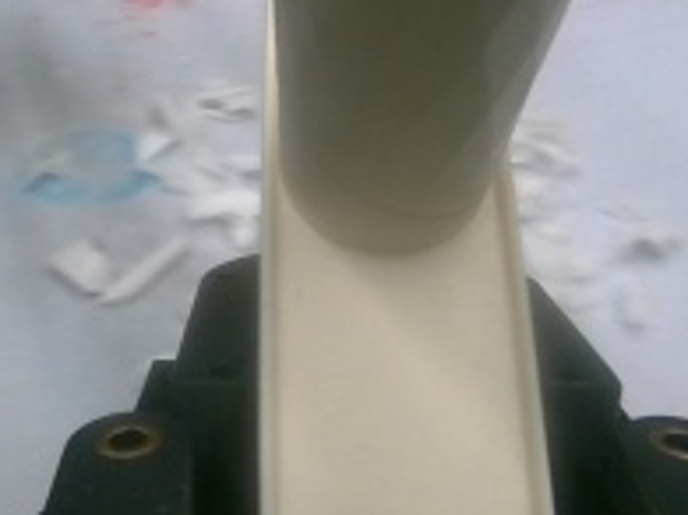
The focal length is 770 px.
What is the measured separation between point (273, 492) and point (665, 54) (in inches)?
15.13

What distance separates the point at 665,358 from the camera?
10.55 inches

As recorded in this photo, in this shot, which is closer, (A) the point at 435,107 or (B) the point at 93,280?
(A) the point at 435,107

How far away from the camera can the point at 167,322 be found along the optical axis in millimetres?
259

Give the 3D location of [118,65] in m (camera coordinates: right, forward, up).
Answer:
(-0.106, 0.357, 0.089)

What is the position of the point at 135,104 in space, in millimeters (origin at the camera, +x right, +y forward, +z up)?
(-92, 338, 68)

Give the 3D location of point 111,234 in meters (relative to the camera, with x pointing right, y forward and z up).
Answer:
(-0.088, 0.285, 0.009)

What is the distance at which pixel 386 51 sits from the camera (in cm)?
7.2

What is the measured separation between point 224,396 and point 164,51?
31.6 cm

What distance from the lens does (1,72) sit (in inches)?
13.63

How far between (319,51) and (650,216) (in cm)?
27.0

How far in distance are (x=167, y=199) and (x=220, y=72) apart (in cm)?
8.7

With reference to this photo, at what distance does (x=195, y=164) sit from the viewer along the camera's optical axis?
309mm

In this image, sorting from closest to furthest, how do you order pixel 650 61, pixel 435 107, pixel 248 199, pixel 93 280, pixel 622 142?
1. pixel 435 107
2. pixel 93 280
3. pixel 248 199
4. pixel 622 142
5. pixel 650 61

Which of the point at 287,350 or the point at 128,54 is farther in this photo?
the point at 128,54

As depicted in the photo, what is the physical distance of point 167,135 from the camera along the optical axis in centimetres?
32.2

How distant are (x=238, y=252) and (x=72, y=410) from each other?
0.273 feet

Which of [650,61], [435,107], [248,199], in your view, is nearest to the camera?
[435,107]

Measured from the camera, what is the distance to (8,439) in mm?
225

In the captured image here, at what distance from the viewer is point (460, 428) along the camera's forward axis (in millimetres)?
78

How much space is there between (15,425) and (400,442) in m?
0.189

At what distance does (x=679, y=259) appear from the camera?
30.0 cm

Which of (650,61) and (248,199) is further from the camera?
(650,61)
